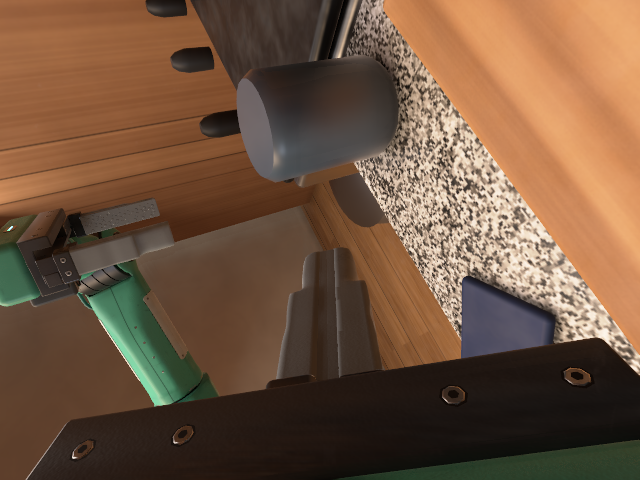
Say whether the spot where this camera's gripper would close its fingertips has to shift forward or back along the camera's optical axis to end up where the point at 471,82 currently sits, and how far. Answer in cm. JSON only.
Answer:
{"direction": "forward", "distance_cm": 11.8}

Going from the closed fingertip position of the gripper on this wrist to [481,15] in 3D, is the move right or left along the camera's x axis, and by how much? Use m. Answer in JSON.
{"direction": "right", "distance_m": 0.105}

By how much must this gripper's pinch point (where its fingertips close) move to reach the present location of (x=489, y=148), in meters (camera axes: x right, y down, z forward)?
(0.123, -0.082, 0.121)

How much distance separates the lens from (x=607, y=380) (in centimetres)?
6.3

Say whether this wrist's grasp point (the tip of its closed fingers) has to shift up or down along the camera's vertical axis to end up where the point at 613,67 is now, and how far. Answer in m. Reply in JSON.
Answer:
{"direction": "up", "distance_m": 0.105}

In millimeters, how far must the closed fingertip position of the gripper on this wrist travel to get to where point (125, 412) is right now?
99

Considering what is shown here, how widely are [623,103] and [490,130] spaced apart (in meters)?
0.09

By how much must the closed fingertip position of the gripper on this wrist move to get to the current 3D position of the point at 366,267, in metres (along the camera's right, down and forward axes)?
(0.305, 0.170, 2.362)

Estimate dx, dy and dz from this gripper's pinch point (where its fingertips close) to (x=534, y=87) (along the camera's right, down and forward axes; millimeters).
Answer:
(132, -110, 78)

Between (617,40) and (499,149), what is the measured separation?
9.2 centimetres

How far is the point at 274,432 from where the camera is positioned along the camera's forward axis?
0.07m

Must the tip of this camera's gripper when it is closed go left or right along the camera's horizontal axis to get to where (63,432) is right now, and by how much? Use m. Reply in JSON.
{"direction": "left", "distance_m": 0.059}

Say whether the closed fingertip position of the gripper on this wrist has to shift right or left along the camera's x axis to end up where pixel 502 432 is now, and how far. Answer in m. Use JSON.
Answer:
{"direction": "right", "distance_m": 0.023}

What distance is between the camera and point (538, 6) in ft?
0.74

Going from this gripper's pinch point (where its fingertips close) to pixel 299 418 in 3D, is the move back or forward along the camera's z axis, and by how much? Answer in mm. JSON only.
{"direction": "back", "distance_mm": 95}

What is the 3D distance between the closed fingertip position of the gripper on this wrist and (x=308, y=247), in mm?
2910

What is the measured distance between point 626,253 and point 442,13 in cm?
20.9

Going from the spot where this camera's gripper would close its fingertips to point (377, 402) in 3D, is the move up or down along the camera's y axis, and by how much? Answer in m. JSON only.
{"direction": "down", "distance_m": 0.017}

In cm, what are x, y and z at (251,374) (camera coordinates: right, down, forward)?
(-45.7, 89.6, 252.8)

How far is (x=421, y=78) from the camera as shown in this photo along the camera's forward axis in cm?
34.8
